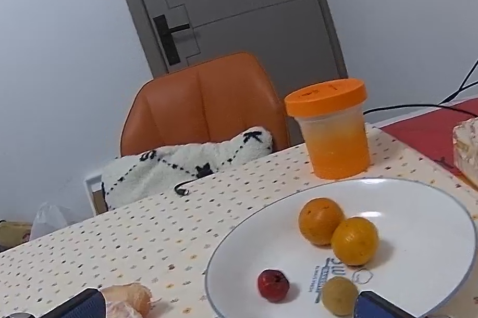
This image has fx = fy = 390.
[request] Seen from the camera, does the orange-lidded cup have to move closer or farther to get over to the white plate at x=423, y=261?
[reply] Closer.
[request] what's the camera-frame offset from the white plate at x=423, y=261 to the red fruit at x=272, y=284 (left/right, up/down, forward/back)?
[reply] Left by 113 millimetres, down by 17 millimetres, forward by 18 millimetres.
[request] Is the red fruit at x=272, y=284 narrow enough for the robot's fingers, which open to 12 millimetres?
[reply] Nope.
